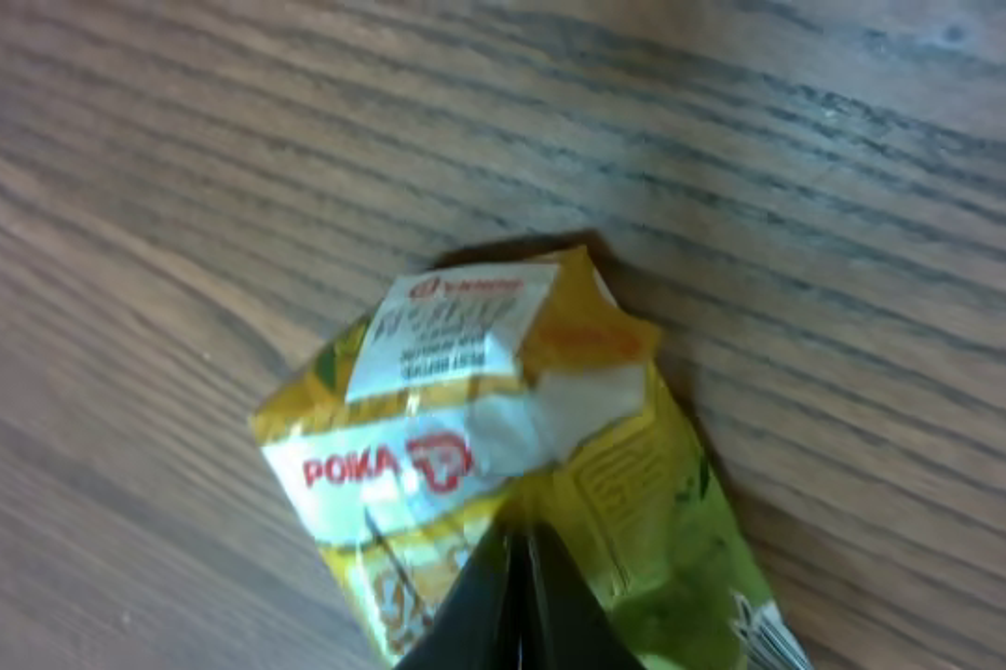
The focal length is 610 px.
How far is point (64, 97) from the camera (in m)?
0.130
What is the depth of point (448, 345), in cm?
8.8
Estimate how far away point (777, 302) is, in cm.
11.1
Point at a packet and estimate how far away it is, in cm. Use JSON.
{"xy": [479, 410], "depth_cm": 8.3}
